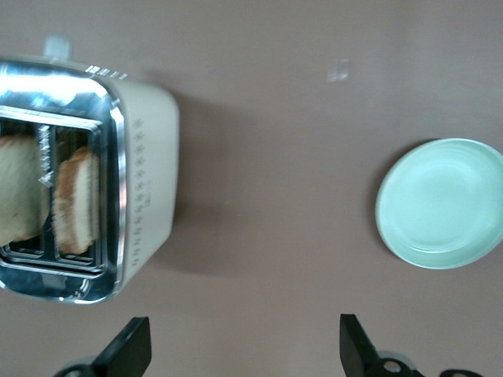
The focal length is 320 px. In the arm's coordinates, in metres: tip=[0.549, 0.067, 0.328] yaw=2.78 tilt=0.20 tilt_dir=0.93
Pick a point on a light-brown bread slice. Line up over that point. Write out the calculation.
Light-brown bread slice: pixel (25, 208)
Going straight down, the gripper lands at: (271, 182)
Error right in the picture ≈ -0.239 m
Error up in the picture ≈ 0.018 m (measured parallel to the ground, though from here the point appears below the landing spot)
Picture right, in the arm's axes = (cos(yaw), sin(yaw)) = (cos(2.78), sin(2.78)) = (-0.935, 0.354)
Picture up, in the arm's axes = (-sin(yaw), cos(yaw)) = (-0.354, -0.935)
Move = error right × picture right + error up × picture up = -0.239 × (-0.935, 0.354) + 0.018 × (-0.354, -0.935) = (0.217, -0.101) m
New position = tip + move = (0.549, 0.067) + (0.217, -0.101) = (0.766, -0.034) m
Length of the move = √(0.217² + (-0.101)²) = 0.239 m
Already lined up (within 0.02 m)? 0.239 ≥ 0.02, so no
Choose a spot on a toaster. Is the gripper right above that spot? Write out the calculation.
Toaster: pixel (67, 107)
Going straight down, the gripper lands at: (271, 182)
Error right in the picture ≈ -0.175 m
Error up in the picture ≈ 0.112 m
Picture right, in the arm's axes = (cos(yaw), sin(yaw)) = (cos(2.78), sin(2.78)) = (-0.935, 0.354)
Picture up, in the arm's axes = (-sin(yaw), cos(yaw)) = (-0.354, -0.935)
Move = error right × picture right + error up × picture up = -0.175 × (-0.935, 0.354) + 0.112 × (-0.354, -0.935) = (0.124, -0.167) m
New position = tip + move = (0.549, 0.067) + (0.124, -0.167) = (0.673, -0.100) m
Length of the move = √(0.124² + (-0.167)²) = 0.208 m
Lined up (within 0.02 m)? 0.208 ≥ 0.02, so no
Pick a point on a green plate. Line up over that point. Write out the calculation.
Green plate: pixel (447, 206)
Going straight down, the gripper lands at: (271, 182)
Error right in the picture ≈ 0.265 m
Error up in the picture ≈ -0.039 m
Picture right, in the arm's axes = (cos(yaw), sin(yaw)) = (cos(2.78), sin(2.78)) = (-0.935, 0.354)
Picture up, in the arm's axes = (-sin(yaw), cos(yaw)) = (-0.354, -0.935)
Move = error right × picture right + error up × picture up = 0.265 × (-0.935, 0.354) + (-0.039) × (-0.354, -0.935) = (-0.234, 0.130) m
New position = tip + move = (0.549, 0.067) + (-0.234, 0.130) = (0.315, 0.197) m
Length of the move = √((-0.234)² + 0.130²) = 0.268 m
Already lined up (within 0.02 m)? 0.268 ≥ 0.02, so no
